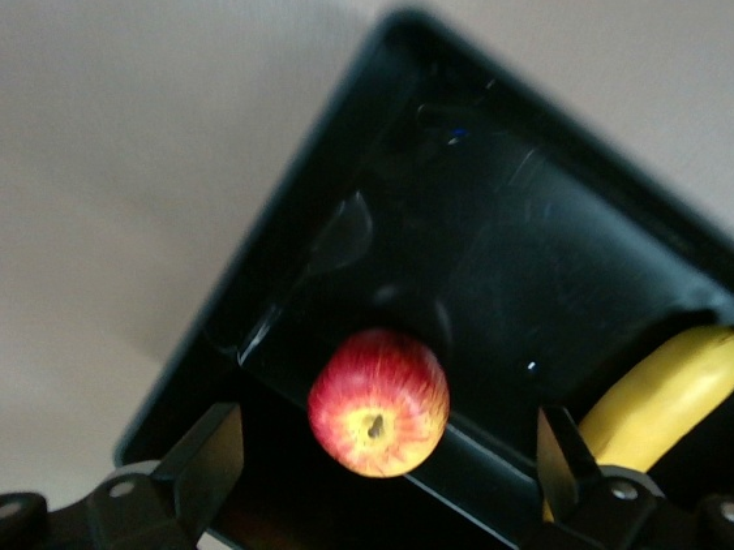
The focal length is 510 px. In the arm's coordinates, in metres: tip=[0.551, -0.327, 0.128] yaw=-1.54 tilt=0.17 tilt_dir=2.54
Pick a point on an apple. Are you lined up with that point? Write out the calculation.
Apple: at (377, 402)
Where the gripper would land: (426, 296)
Error right in the image ~ -0.019 m
Error up in the image ~ -0.031 m
Image right, in the arm's axes = (cos(yaw), sin(yaw)) = (cos(-1.54), sin(-1.54)) = (0.031, -1.000)
Image up, in the arm's axes = (-sin(yaw), cos(yaw)) = (1.000, 0.031)
Move = error right * image right + error up * image up = -0.019 * (0.031, -1.000) + (-0.031) * (1.000, 0.031) = (-0.032, 0.018) m
New position = tip + move = (0.551, -0.327) + (-0.032, 0.018) = (0.519, -0.309) m
Length of the move = sqrt((-0.032)**2 + 0.018**2) = 0.037 m
Lined up (within 0.02 m)? 0.037 >= 0.02, so no
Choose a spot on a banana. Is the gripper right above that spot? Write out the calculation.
Banana: at (657, 396)
Where the gripper would land: (426, 296)
Error right in the image ~ 0.123 m
Error up in the image ~ -0.042 m
Image right, in the arm's axes = (cos(yaw), sin(yaw)) = (cos(-1.54), sin(-1.54)) = (0.031, -1.000)
Image up, in the arm's axes = (-sin(yaw), cos(yaw)) = (1.000, 0.031)
Move = error right * image right + error up * image up = 0.123 * (0.031, -1.000) + (-0.042) * (1.000, 0.031) = (-0.038, -0.124) m
New position = tip + move = (0.551, -0.327) + (-0.038, -0.124) = (0.513, -0.451) m
Length of the move = sqrt((-0.038)**2 + (-0.124)**2) = 0.130 m
Lined up (within 0.02 m)? 0.130 >= 0.02, so no
